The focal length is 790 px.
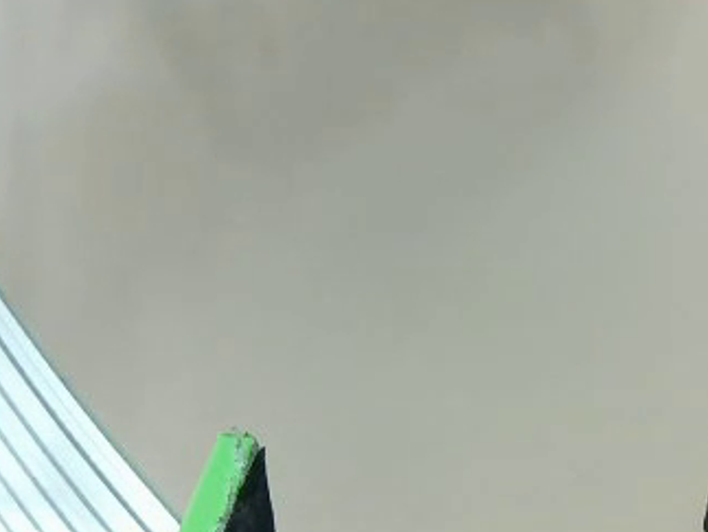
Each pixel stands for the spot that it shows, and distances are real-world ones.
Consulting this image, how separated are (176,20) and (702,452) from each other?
42.5 centimetres

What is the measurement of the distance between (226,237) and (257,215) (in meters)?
0.023

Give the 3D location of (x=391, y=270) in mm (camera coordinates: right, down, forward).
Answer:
(21, 3, 454)

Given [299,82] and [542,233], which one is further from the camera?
[299,82]

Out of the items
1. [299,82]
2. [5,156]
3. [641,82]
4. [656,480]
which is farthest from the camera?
[5,156]

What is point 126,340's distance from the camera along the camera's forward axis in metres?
0.490

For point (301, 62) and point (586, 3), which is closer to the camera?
point (586, 3)

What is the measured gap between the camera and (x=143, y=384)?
48.4 cm

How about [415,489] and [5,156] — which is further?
[5,156]

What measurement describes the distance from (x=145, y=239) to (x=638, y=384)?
1.018ft

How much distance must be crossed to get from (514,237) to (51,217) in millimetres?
306

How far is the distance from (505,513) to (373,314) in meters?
0.135

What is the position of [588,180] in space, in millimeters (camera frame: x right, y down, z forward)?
(131, -48, 432)

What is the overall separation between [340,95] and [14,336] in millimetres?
405

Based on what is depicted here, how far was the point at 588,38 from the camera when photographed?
44.1cm

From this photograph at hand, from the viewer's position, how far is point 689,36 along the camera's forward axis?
0.426 m

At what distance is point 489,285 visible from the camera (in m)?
0.439

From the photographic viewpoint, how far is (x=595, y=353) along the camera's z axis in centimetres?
42.0

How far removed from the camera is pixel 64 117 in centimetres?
52.3

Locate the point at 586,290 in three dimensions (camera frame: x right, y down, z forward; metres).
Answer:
(0.128, 0.014, 0.425)

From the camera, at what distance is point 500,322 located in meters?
0.435

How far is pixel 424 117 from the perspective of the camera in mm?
459

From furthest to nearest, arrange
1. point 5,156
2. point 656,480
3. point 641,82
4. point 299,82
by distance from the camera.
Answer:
point 5,156, point 299,82, point 641,82, point 656,480
